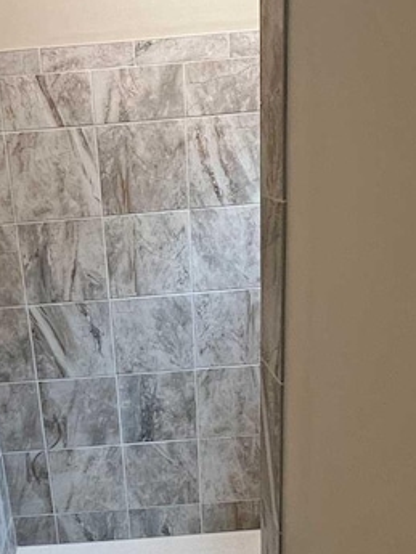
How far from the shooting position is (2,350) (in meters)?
1.76

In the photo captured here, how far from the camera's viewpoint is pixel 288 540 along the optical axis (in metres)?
0.90

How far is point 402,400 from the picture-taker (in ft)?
1.75

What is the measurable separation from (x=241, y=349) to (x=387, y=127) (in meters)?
1.42

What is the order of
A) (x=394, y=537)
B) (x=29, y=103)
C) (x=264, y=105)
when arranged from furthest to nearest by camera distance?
(x=29, y=103)
(x=264, y=105)
(x=394, y=537)

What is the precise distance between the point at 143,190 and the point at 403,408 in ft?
4.36

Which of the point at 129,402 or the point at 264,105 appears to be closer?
the point at 264,105

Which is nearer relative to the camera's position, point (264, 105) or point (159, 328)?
point (264, 105)

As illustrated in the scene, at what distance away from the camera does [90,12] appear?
1634 mm

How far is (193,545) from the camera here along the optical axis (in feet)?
6.54

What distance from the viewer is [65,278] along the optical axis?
175cm

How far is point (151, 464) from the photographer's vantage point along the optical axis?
195 centimetres

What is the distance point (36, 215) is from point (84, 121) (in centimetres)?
33

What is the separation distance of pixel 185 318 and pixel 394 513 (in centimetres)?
132

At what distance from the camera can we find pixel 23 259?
67.6 inches

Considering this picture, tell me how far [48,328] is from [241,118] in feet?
2.98

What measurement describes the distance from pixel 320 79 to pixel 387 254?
0.80ft

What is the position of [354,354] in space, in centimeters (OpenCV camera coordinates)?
(15, 9, 62)

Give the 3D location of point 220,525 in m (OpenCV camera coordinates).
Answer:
(0.03, 0.94, 2.05)

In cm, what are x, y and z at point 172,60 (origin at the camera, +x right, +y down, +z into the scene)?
(-12, -64, 169)

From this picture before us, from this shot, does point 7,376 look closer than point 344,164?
No

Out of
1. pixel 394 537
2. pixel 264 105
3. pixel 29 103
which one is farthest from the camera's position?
pixel 29 103

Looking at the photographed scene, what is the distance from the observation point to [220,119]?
1742mm
